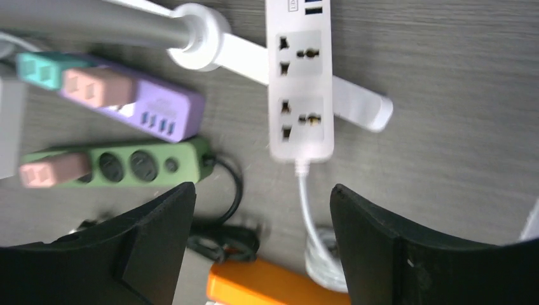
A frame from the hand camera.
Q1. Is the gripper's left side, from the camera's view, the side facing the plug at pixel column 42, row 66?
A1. yes

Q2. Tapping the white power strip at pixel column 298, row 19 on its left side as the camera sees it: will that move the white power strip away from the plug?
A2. yes

